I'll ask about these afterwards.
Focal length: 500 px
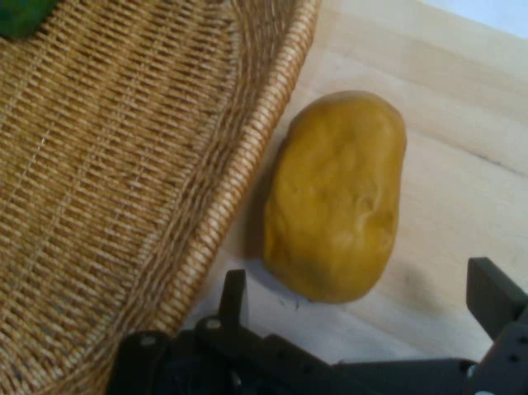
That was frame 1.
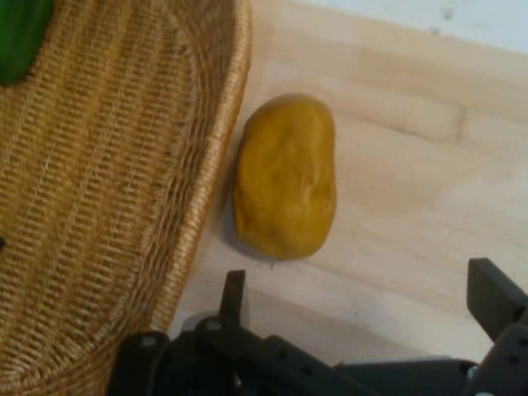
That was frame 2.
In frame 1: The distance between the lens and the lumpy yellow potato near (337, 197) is 189 mm.
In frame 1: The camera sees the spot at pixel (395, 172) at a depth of 195 mm.
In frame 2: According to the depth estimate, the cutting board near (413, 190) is 291 mm from the camera.
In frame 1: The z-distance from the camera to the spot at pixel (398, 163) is 197 mm.
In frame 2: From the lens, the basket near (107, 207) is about 303 mm away.
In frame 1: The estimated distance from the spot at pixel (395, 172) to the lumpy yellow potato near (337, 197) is 26 mm.
